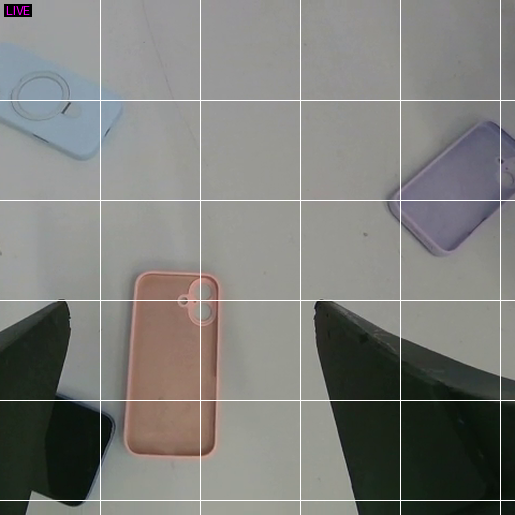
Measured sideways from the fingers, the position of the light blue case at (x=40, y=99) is 15 cm to the left.
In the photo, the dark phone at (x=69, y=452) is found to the left of the gripper.
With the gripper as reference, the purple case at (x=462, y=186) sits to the right.
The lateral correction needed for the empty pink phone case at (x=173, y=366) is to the left.
